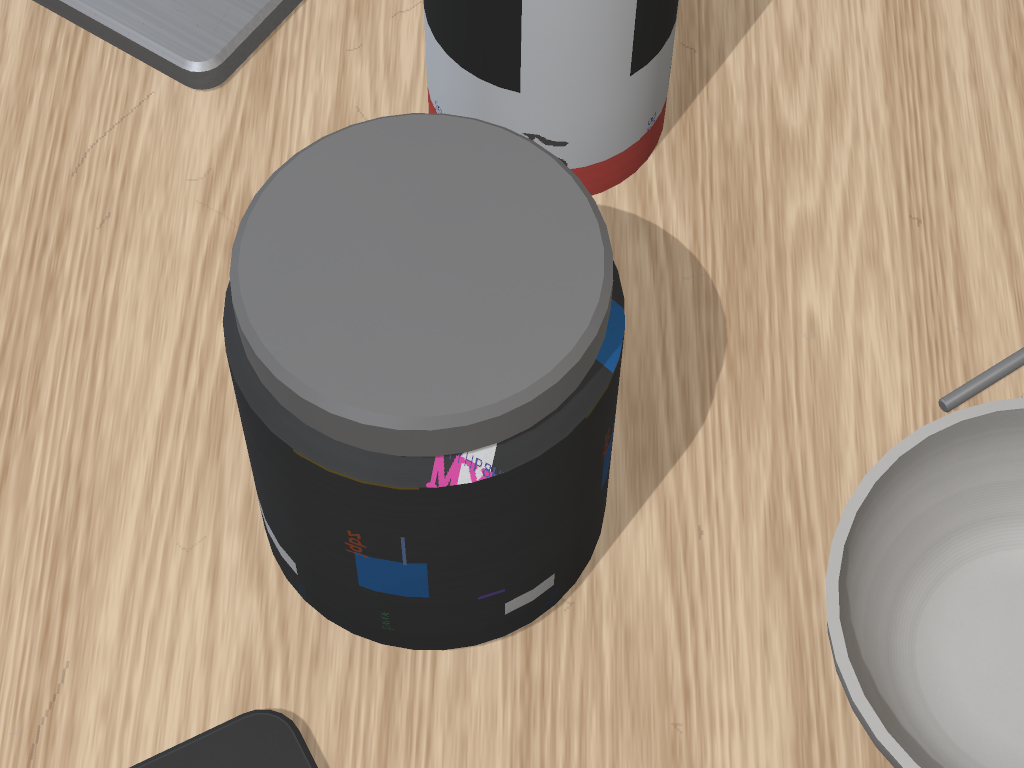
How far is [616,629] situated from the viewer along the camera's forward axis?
49.1cm

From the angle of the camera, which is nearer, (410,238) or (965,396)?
(410,238)

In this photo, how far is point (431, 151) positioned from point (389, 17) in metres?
0.177

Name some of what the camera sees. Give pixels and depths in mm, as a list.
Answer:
- jar (427,376): 399 mm

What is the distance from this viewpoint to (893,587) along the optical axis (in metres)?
0.487

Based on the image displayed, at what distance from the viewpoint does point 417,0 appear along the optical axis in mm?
597

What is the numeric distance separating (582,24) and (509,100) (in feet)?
0.120

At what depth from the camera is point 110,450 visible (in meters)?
0.516

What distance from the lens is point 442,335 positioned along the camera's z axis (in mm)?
404

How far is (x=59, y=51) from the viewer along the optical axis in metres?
0.586

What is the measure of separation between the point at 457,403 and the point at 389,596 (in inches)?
3.07

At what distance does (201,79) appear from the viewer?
57.2 cm

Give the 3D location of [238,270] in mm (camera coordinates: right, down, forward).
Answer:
(-57, -24, 412)

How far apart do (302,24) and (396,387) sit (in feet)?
0.742

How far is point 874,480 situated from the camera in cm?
47.4

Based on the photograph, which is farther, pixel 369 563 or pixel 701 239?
pixel 701 239

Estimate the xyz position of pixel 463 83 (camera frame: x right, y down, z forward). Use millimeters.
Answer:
(-13, -81, 528)

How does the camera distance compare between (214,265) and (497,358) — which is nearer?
(497,358)
